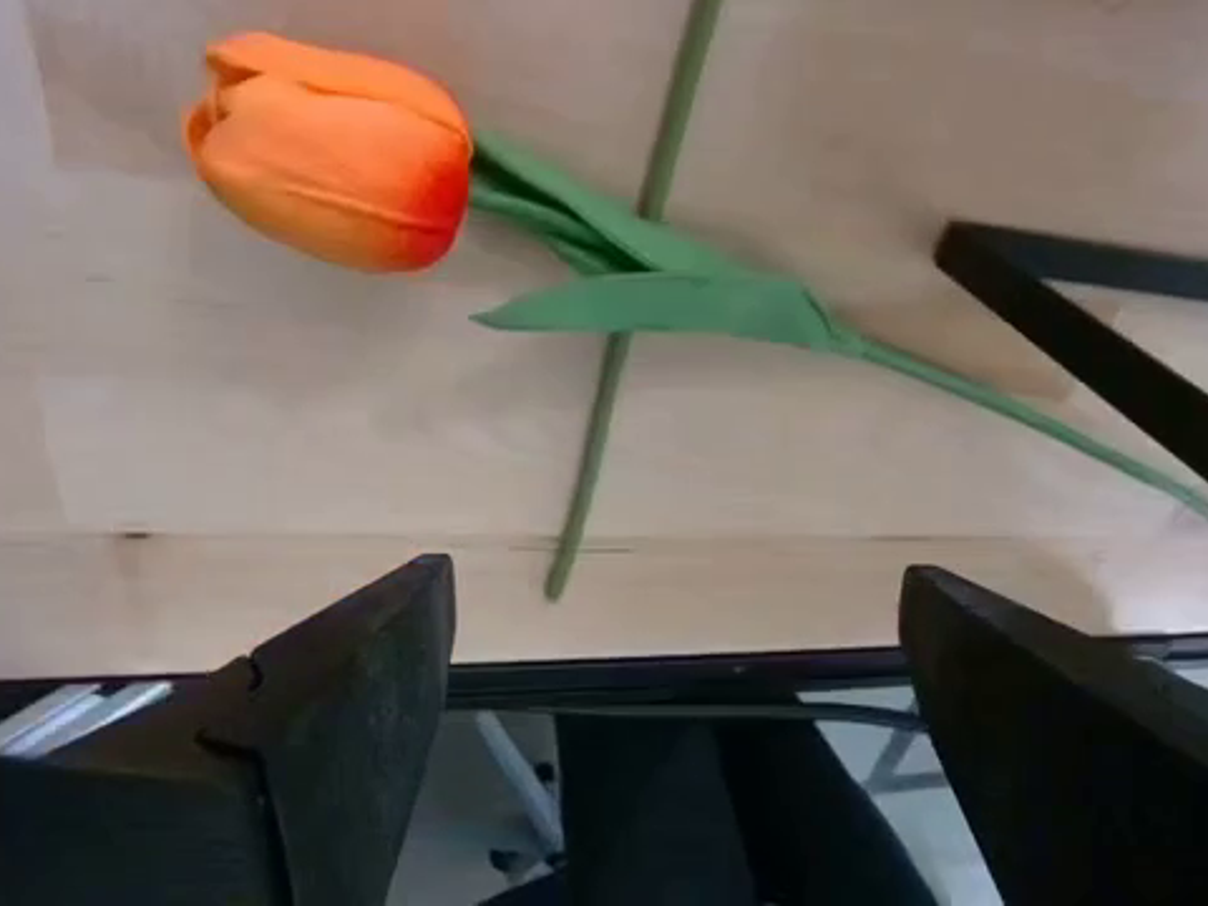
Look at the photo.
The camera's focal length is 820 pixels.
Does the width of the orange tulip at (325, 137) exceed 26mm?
Yep

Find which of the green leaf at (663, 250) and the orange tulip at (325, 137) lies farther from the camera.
The green leaf

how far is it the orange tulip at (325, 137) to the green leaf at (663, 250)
7.2cm

